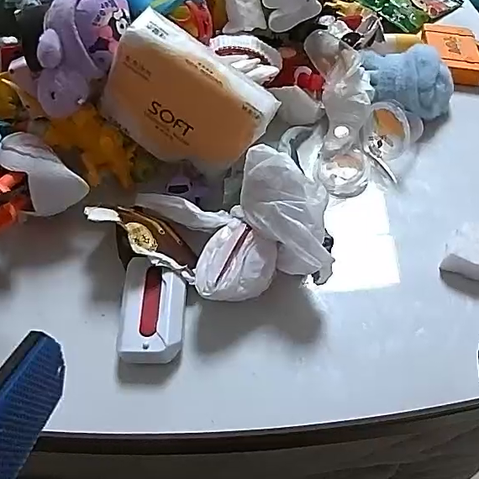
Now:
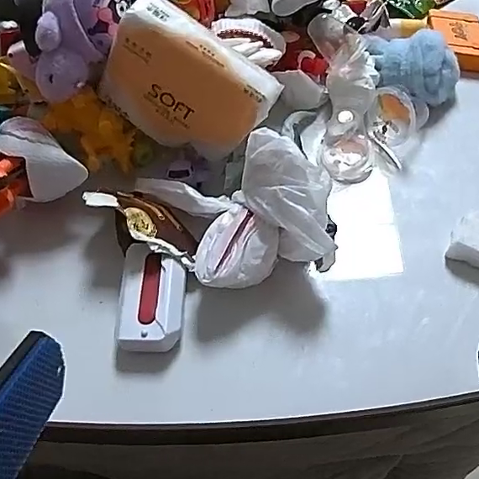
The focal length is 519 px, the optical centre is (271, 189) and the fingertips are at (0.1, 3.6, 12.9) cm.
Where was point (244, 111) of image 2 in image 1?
[242, 128]
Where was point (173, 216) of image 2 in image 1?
[173, 230]
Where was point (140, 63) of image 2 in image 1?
[140, 81]
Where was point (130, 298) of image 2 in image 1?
[131, 311]
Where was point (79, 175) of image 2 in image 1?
[80, 190]
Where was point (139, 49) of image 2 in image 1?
[139, 67]
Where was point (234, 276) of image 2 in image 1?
[234, 290]
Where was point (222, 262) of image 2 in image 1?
[221, 275]
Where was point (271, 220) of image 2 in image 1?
[269, 234]
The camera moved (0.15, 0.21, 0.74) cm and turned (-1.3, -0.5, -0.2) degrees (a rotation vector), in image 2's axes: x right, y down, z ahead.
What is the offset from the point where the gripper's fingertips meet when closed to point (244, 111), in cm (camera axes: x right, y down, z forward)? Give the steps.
In image 1: (242, 128)
Lens distortion: small
Without the rotation = (242, 128) rotated by (1.3, 0.5, 0.2) degrees = (247, 116)
Shift in y = 116 − 111 = 5 px, too small to triangulate
Estimated depth ≈ 33.6 cm
Right of the camera = (x − centre x) × depth ÷ focal length = (244 − 271) × 33.6 ÷ 519 = -1.7 cm
Down from the camera = (y − centre y) × depth ÷ focal length = (111 − 189) × 33.6 ÷ 519 = -5.0 cm
From the fingertips = (right, down, depth) − fingertips = (-1.7, -5.0, 33.6) − (0.1, 3.6, 12.9) = (-1.8, -8.6, 20.7) cm
Between the fingers? no
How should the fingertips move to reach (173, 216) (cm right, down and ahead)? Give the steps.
In image 1: (173, 230)
Lens distortion: small
Without the rotation = (173, 230) rotated by (1.3, 0.5, 0.2) degrees = (178, 218)
Shift in x = 178 − 173 = 5 px, too small to triangulate
Estimated depth ≈ 35.1 cm
Right of the camera = (x − centre x) × depth ÷ focal length = (173 − 271) × 35.1 ÷ 519 = -6.6 cm
Down from the camera = (y − centre y) × depth ÷ focal length = (216 − 189) × 35.1 ÷ 519 = 1.8 cm
From the fingertips = (right, down, depth) − fingertips = (-6.6, 1.8, 35.1) − (0.1, 3.6, 12.9) = (-6.7, -1.8, 22.2) cm
Between the fingers? no
